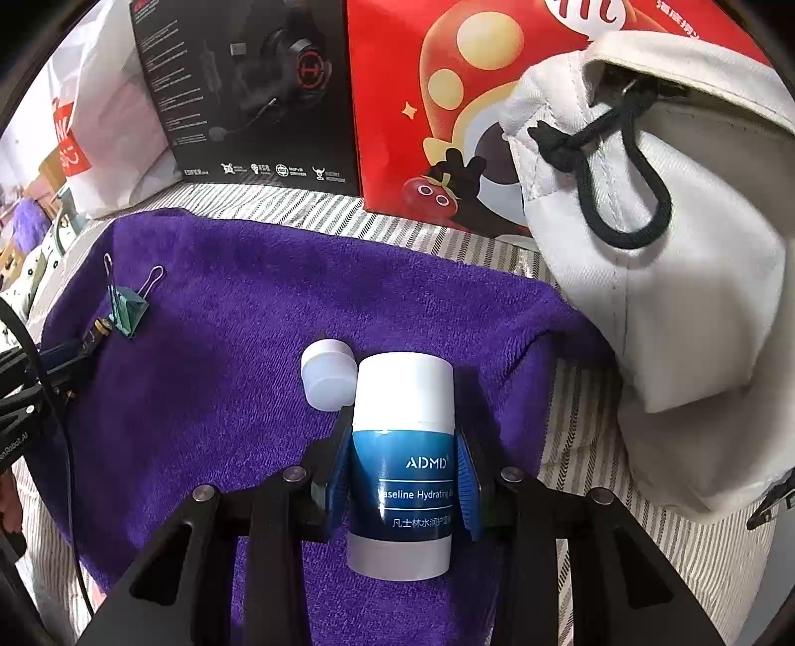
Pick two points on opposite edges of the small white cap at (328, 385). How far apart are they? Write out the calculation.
Physical span ≈ 3.0 cm
Opposite edges: (328, 339), (328, 411)
Span in pixels = 411 − 339 = 72 px
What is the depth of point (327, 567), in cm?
9.6
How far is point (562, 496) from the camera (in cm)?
6.6
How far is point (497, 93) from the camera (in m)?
0.09
